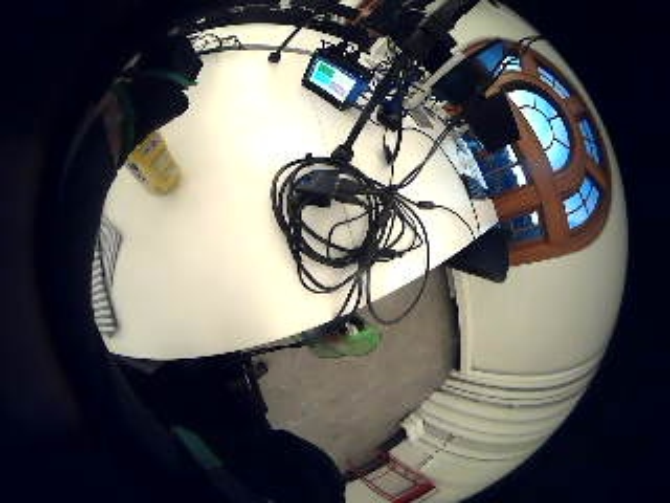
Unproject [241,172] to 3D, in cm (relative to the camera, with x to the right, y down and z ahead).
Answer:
(-13.0, -9.2, 17.7)

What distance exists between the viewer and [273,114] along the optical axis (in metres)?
0.21

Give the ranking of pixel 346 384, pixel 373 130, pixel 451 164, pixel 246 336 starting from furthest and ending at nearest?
pixel 346 384, pixel 451 164, pixel 373 130, pixel 246 336

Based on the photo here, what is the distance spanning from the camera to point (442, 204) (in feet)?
1.19

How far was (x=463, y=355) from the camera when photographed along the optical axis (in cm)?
106.5

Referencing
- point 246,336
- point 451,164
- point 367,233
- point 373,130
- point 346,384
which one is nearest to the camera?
point 246,336

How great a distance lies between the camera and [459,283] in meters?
1.15

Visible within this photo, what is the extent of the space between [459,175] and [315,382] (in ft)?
5.18

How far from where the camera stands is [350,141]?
0.22 metres

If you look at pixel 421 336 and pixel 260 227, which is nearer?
pixel 260 227

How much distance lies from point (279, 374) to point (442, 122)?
1.80 metres

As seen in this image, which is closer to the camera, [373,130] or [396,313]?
[373,130]

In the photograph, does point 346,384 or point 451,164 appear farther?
point 346,384

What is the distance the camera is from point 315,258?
0.18 metres

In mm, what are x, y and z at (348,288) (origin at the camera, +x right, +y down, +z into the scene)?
(12, 64, 217)

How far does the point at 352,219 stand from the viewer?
23.6 cm

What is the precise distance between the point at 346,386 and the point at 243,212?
1.53 m

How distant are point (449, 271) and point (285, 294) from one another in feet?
5.62

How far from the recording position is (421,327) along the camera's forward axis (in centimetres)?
127.8

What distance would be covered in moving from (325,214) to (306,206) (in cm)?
2.9

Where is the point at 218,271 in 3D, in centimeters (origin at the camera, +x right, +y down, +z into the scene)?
(-13.4, 3.2, 14.6)

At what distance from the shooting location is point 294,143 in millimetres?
220

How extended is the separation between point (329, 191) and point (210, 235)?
0.15m
